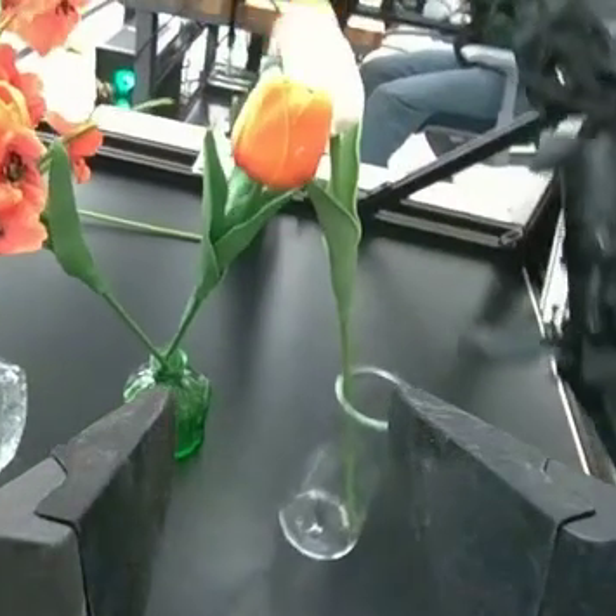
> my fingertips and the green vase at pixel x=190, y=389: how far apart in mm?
Around 317 millimeters
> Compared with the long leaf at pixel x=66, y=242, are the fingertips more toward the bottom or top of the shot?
Bottom
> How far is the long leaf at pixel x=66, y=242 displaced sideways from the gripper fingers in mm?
Left 91 millimeters
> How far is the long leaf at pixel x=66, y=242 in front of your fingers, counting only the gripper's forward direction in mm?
Around 164 millimeters
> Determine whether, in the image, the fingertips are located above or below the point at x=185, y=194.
Below
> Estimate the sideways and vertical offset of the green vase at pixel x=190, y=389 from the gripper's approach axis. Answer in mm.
Left 47 millimeters / down 139 millimeters
